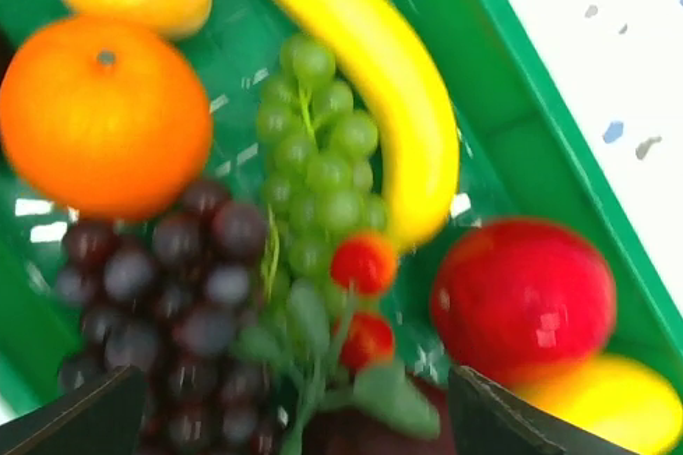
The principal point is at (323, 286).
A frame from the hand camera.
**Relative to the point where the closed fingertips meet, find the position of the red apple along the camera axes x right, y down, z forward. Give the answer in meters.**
[0.086, -0.020, 0.065]

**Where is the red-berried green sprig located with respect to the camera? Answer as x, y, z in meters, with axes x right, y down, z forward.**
[0.013, -0.008, 0.201]

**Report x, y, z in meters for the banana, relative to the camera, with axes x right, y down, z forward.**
[0.020, -0.090, 0.230]

